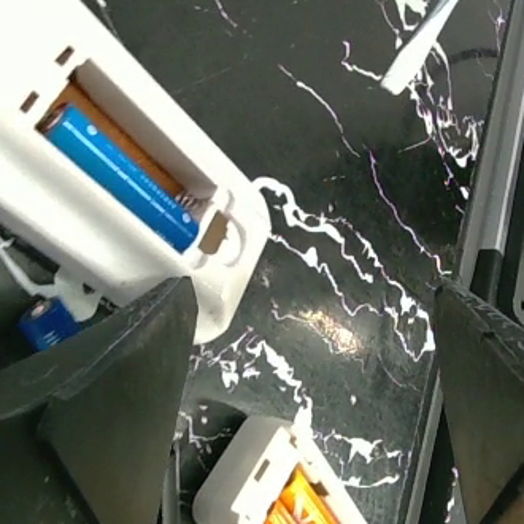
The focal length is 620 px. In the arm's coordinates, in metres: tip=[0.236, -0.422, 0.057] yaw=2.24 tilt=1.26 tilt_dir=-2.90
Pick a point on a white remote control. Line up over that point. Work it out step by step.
White remote control: pixel (0, 115)
Where the gripper would land: (233, 297)
Error right in the picture ~ -0.068 m
Error up in the picture ~ 0.031 m
Picture right, in the arm's axes = (cos(yaw), sin(yaw)) = (cos(2.24), sin(2.24)) = (-0.620, 0.784)
Picture up, in the arm's axes = (-sin(yaw), cos(yaw)) = (-0.784, -0.620)
Move = error right * picture right + error up * picture up = -0.068 * (-0.620, 0.784) + 0.031 * (-0.784, -0.620) = (0.018, -0.073) m
New position = tip + move = (0.236, -0.422) + (0.018, -0.073) = (0.254, -0.495) m
Distance to move = sqrt(0.018**2 + (-0.073)**2) = 0.075 m
Lined up already (within 0.02 m)? 0.075 >= 0.02, so no
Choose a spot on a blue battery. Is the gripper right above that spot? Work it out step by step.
Blue battery: pixel (118, 170)
Where the gripper would land: (233, 297)
Error right in the picture ~ -0.041 m
Error up in the picture ~ 0.026 m
Picture right, in the arm's axes = (cos(yaw), sin(yaw)) = (cos(2.24), sin(2.24)) = (-0.620, 0.784)
Picture up, in the arm's axes = (-sin(yaw), cos(yaw)) = (-0.784, -0.620)
Move = error right * picture right + error up * picture up = -0.041 * (-0.620, 0.784) + 0.026 * (-0.784, -0.620) = (0.005, -0.048) m
New position = tip + move = (0.236, -0.422) + (0.005, -0.048) = (0.241, -0.470) m
Distance to move = sqrt(0.005**2 + (-0.048)**2) = 0.048 m
Lined up (within 0.02 m)? 0.048 >= 0.02, so no
